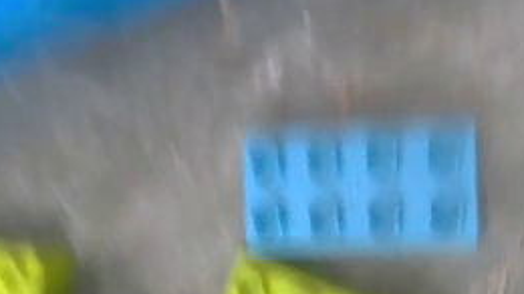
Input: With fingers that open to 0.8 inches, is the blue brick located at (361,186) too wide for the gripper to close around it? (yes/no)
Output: yes
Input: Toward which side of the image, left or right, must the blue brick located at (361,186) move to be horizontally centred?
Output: left
